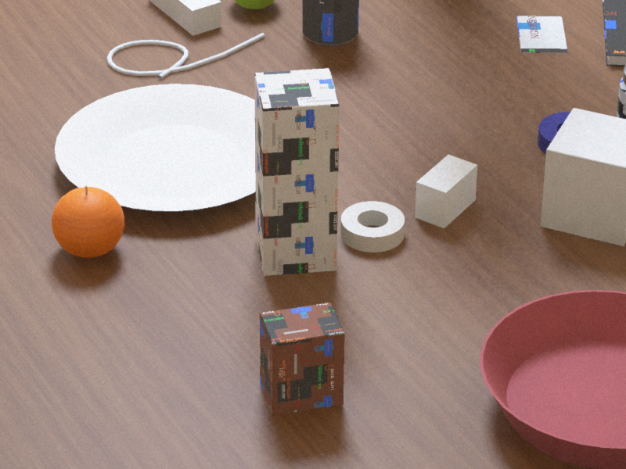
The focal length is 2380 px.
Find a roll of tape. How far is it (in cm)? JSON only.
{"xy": [372, 235], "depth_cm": 242.3}
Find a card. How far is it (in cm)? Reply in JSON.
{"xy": [541, 34], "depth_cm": 280.0}
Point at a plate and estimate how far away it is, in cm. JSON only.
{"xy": [163, 147], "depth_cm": 258.5}
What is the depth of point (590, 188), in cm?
242.1
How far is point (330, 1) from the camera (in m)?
2.737
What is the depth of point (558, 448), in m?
2.140
